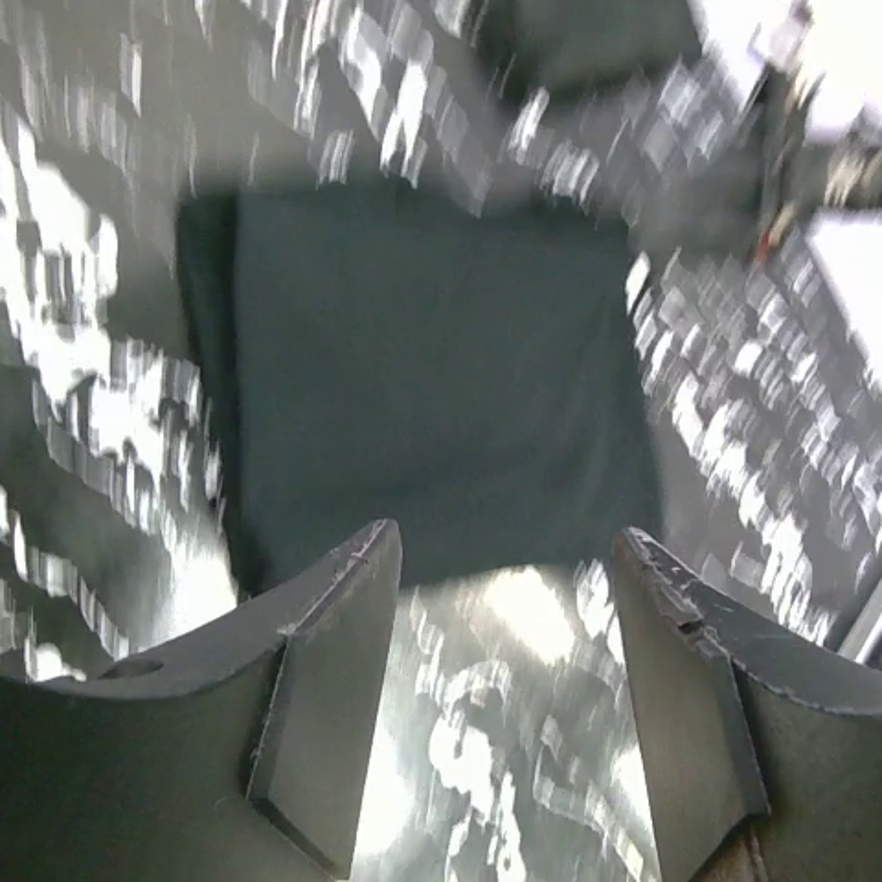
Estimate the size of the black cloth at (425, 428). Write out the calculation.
Physical span ≈ 23.4 cm
Edge pixels: (395, 180), (444, 580)
Apparent span = √((444 − 395)² + (580 − 180)²) = 403 px
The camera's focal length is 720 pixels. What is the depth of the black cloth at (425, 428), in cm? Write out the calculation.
Depth = focal length × physical span ÷ apparent span = 720 × 23.4 ÷ 403 = 41.8 cm
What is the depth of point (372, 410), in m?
0.392
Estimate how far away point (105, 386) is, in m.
0.321
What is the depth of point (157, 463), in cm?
32.8
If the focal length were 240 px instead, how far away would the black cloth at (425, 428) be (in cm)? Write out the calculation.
Depth = focal length × physical span ÷ apparent span = 240 × 23.4 ÷ 403 = 13.9 cm
